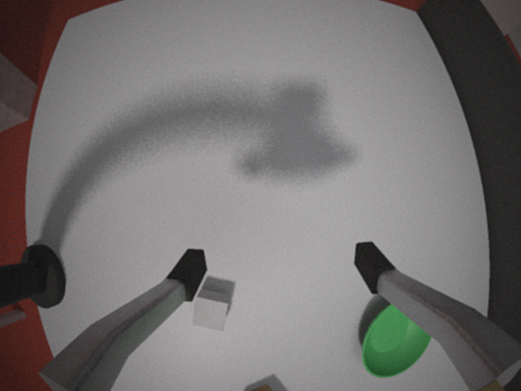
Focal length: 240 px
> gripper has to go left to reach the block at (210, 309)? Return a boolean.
True
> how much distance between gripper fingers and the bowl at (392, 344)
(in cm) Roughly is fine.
30 centimeters
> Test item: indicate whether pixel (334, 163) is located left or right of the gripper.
Right
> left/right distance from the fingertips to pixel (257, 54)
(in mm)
Left by 28 millimeters
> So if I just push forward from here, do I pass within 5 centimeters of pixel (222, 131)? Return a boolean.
False
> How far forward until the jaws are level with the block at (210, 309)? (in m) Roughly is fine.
0.08 meters
